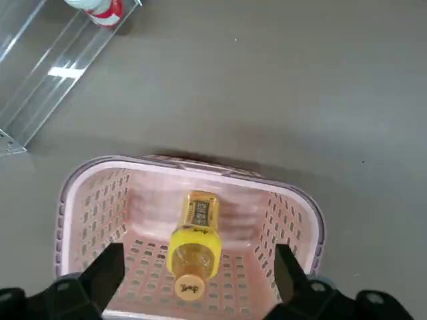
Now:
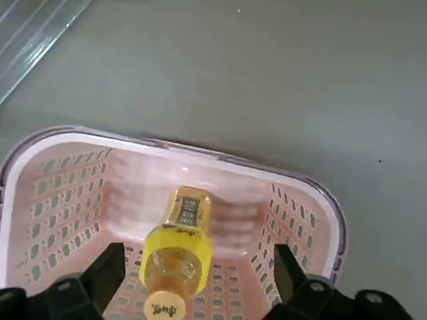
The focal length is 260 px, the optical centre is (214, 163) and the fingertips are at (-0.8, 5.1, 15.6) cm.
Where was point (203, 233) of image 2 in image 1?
[214, 230]
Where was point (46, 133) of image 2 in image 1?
[93, 162]
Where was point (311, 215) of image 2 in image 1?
[299, 214]
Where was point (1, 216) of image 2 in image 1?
[63, 225]
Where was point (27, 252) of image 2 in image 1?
[80, 250]
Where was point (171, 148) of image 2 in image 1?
[186, 168]
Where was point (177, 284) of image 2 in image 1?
[197, 271]
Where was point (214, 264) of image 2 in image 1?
[224, 255]
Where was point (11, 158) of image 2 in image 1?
[68, 181]
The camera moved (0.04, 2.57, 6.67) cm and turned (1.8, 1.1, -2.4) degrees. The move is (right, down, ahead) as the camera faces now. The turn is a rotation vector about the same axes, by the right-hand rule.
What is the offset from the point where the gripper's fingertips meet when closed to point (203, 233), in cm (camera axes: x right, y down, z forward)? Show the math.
Same point in image 1: (214, 230)
Lens distortion: small
With the camera's turn undone = (214, 230) rotated by (-1.8, -1.1, 2.4) degrees = (206, 239)
Shift in y = 239 - 233 = 6 px, too small to triangulate
Estimated depth ≈ 24.5 cm
Right of the camera = (x - centre x) · depth / focal length = (203 - 214) · 24.5 / 260 = -1.0 cm
Down from the camera = (y - centre y) · depth / focal length = (233 - 163) · 24.5 / 260 = 6.6 cm
From the fingertips = (right, down, depth) - fingertips = (-1.0, 6.6, 24.5) - (-0.8, 5.1, 15.6) = (-0.2, 1.5, 8.9) cm
Between the fingers? no
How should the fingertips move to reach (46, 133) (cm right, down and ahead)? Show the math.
Same point in image 1: (93, 162)
Lens distortion: small
With the camera's turn undone = (93, 162) rotated by (-1.8, -1.1, 2.4) degrees = (87, 165)
Shift in x = 87 - 46 = 41 px
Pixels from centre = 87 - 214 = -127 px
Depth = (focal length · move right - pixels from centre · move ahead) / shift = (260 · 0.04 - (-127) · 6.67) / 41 = (10.4 - (-847.09)) / 41 = 857.49 / 41 = 20.9 cm
Right of the camera ≈ -13.7 cm
Down from the camera ≈ -2.4 cm
From the fingertips = (right, down, depth) - fingertips = (-13.7, -2.4, 20.9) - (-0.8, 5.1, 15.6) = (-12.9, -7.5, 5.3) cm
Between the fingers? no
